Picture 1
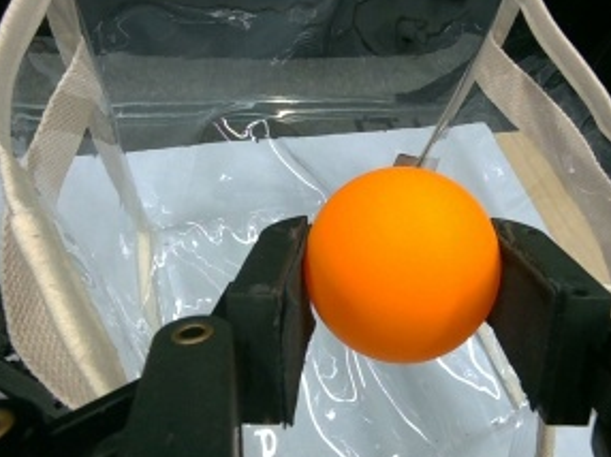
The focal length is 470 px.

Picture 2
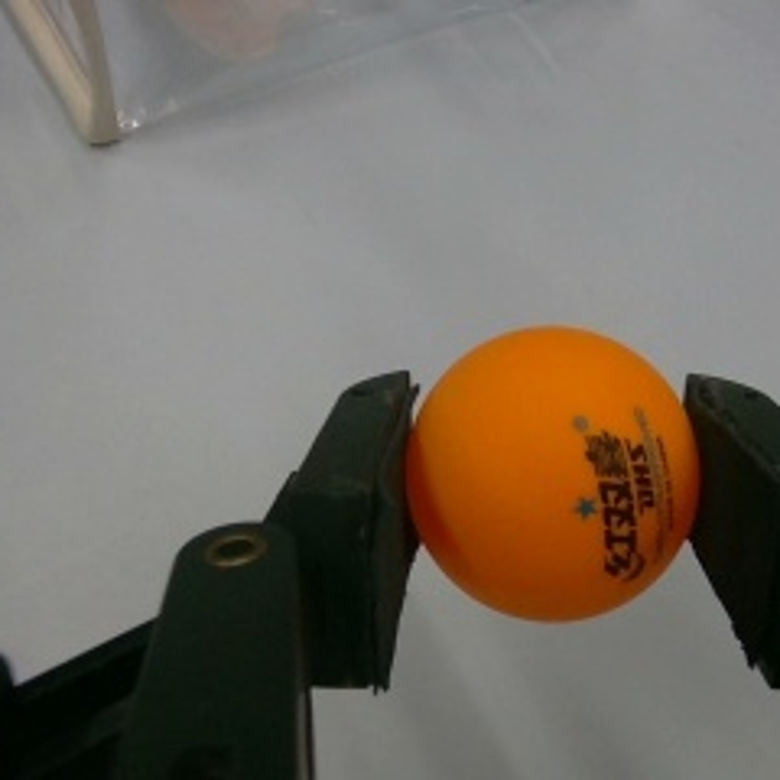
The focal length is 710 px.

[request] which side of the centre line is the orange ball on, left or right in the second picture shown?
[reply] right
